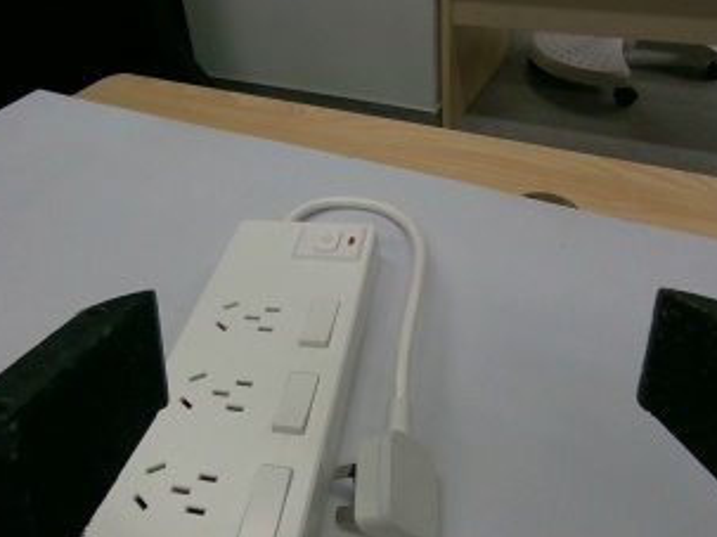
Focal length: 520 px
- Need the camera-distance difference: pixel (663, 72) minus the power strip at (252, 405). (in cm)
- 143.7 centimeters
- Tell me the distance between the camera and the plug at (393, 488). (in cm)
- 18.0 centimeters
- Depth reading at pixel (401, 464)? (in cm)
- 18.8 centimeters
- How much extra distance from the camera does pixel (663, 88) have compared with pixel (145, 275)? (in cm)
- 125.8 centimeters
- Assess if pixel (606, 479) is at a larger distance from the camera than pixel (673, 398). (yes/no)
- yes
